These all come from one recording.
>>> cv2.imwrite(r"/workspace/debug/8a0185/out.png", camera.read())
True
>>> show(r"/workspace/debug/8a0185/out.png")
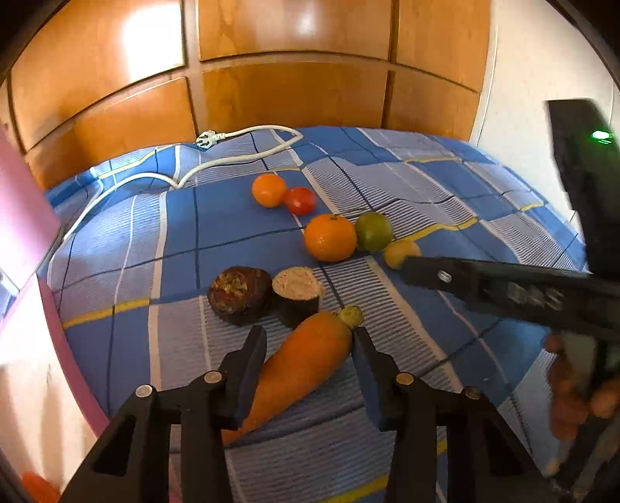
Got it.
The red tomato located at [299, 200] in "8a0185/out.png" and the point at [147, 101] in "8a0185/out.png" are 33 cm apart.
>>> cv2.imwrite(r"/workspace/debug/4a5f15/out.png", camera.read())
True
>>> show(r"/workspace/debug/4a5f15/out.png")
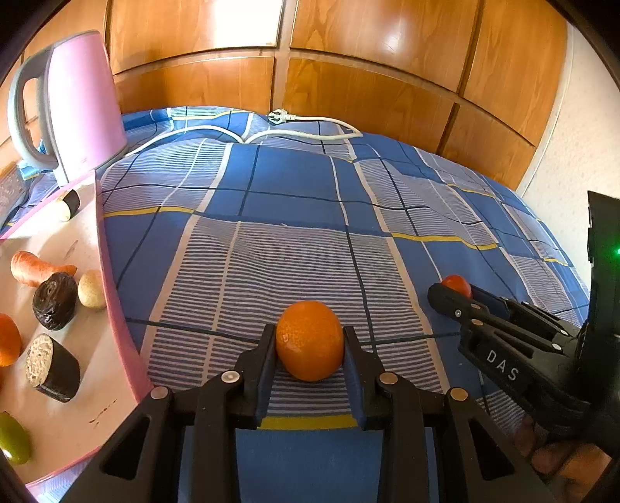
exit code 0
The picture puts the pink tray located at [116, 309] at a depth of 10 cm.
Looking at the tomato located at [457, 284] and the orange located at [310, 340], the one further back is the tomato.
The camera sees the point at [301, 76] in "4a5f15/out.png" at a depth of 33 cm.
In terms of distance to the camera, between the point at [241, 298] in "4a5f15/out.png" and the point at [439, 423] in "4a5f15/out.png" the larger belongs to the point at [241, 298] in "4a5f15/out.png".
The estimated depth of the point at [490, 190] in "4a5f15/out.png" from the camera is 38 cm.
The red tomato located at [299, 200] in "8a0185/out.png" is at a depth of 21 cm.
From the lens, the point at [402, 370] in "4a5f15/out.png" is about 12 cm away.
